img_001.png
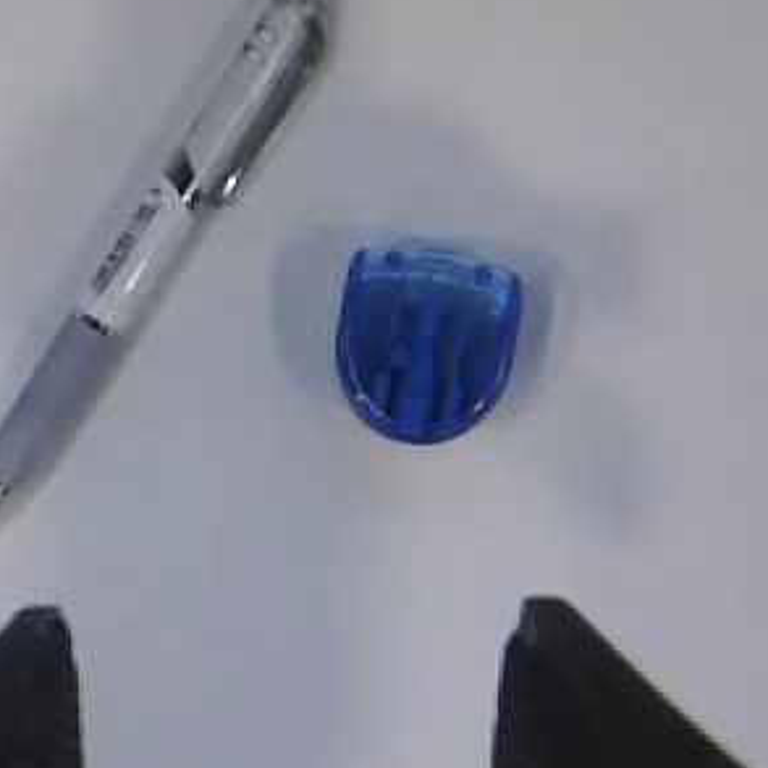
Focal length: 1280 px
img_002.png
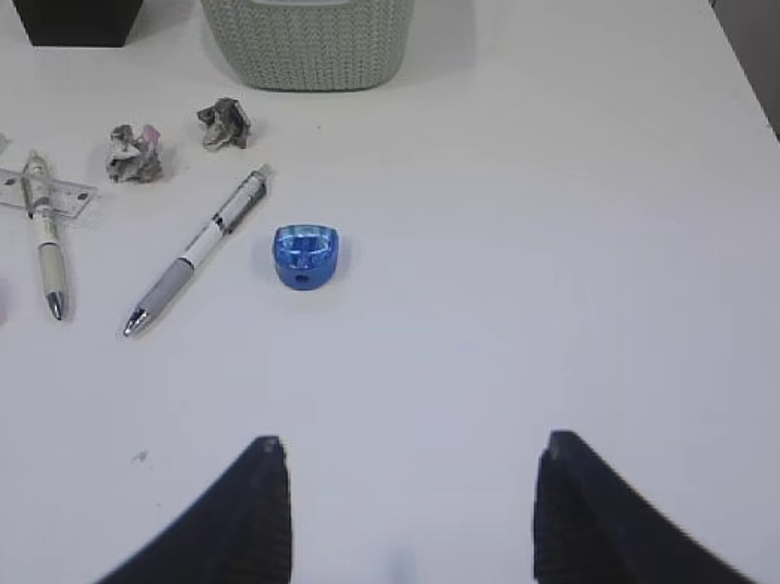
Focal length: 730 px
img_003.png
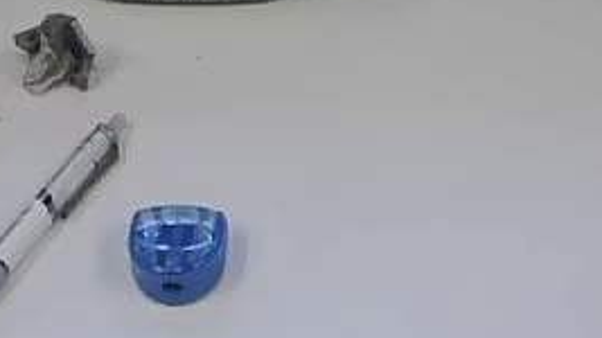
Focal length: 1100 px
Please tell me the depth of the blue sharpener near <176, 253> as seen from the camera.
41.5 cm.

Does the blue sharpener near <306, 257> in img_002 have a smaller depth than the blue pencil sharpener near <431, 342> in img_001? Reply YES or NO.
NO.

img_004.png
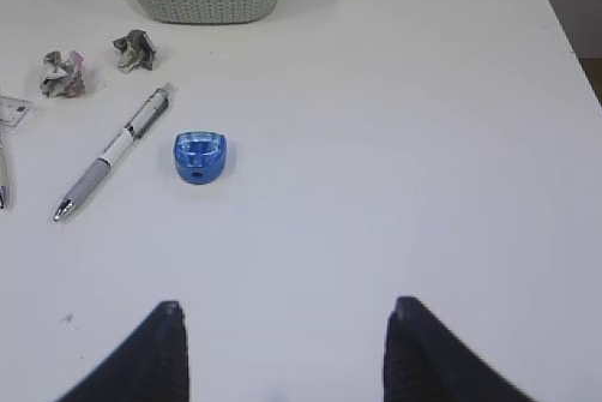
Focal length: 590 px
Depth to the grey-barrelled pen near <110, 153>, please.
43.0 cm.

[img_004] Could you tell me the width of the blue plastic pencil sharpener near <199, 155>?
3.6 cm.

